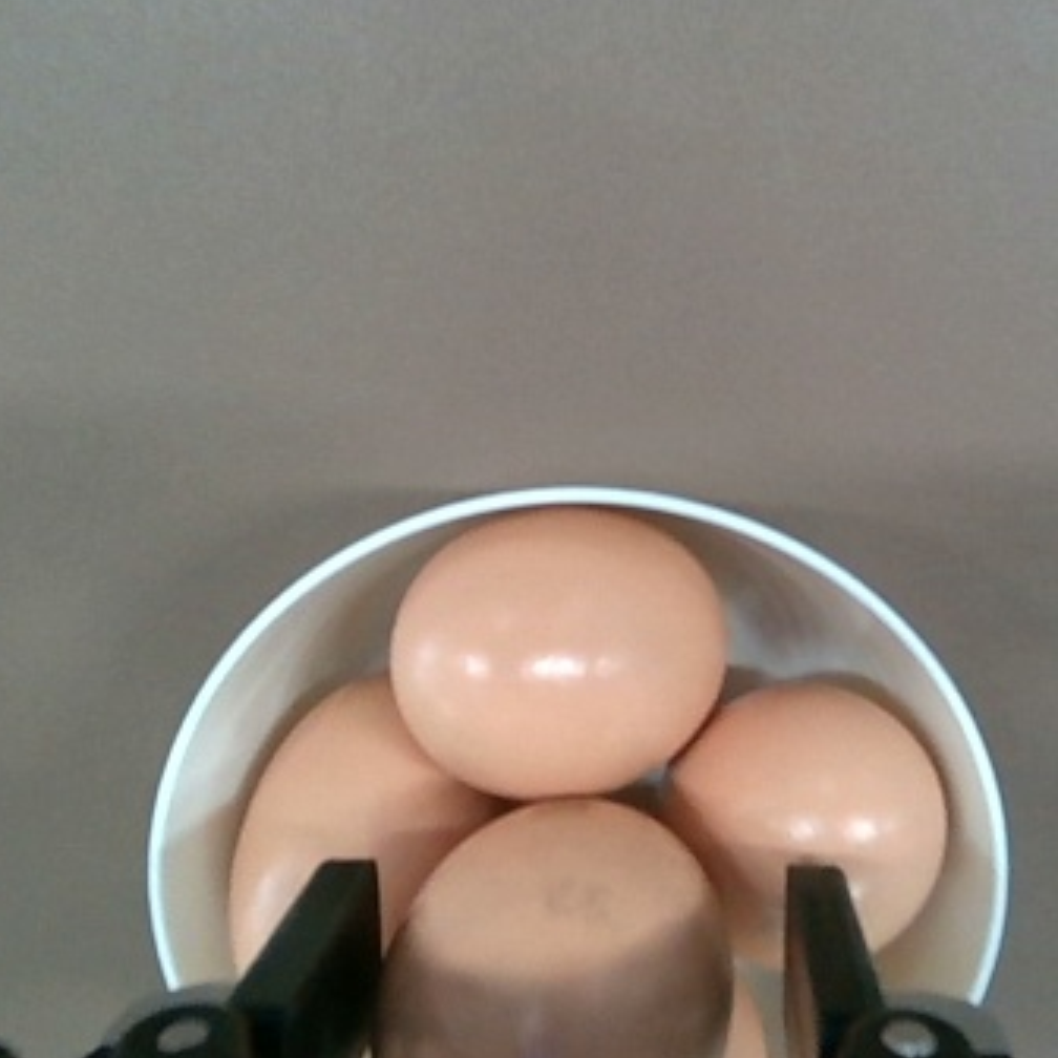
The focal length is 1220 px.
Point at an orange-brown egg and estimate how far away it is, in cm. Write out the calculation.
Position in the image: (804, 776)
Edge pixels: (747, 694), (883, 946)
Apparent span = √((883 − 747)² + (946 − 694)²) = 286 px
True span ≈ 4.0 cm
Depth = focal length × true span / apparent span = 1220 × 4.0 / 286 = 17.1 cm
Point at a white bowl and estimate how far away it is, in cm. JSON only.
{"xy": [804, 618], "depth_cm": 19.2}
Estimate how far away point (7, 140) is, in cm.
18.8
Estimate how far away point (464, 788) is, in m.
0.173
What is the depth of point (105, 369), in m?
0.196
